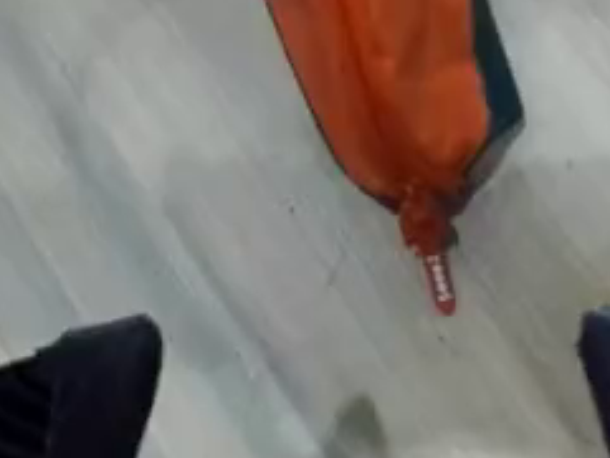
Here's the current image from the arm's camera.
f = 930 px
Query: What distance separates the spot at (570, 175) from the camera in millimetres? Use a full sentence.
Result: The camera sees the spot at (570, 175) at a depth of 371 millimetres.
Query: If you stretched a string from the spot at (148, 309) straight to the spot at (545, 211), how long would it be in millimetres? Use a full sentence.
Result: The direct distance between the spot at (148, 309) and the spot at (545, 211) works out to 172 millimetres.
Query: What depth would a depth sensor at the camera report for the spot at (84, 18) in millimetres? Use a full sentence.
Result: In camera coordinates, the spot at (84, 18) has a depth of 423 millimetres.
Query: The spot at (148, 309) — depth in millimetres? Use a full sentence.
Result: Seen from the camera, the spot at (148, 309) lies at a depth of 401 millimetres.
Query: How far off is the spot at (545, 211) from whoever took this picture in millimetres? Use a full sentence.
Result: The estimated depth of the spot at (545, 211) from the camera is 372 millimetres.
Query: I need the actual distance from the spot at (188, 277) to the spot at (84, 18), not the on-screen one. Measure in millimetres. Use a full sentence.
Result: Between the spot at (188, 277) and the spot at (84, 18), the distance is 126 millimetres.
